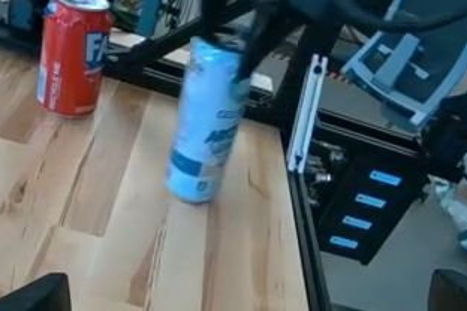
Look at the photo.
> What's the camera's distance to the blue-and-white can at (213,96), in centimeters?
Approximately 40.9 centimeters.
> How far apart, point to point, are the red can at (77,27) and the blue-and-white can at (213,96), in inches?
About 6.6 inches apart.
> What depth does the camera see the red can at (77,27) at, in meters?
Roughly 0.472 meters from the viewpoint.
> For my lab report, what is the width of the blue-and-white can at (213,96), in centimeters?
5.4 centimeters or so.
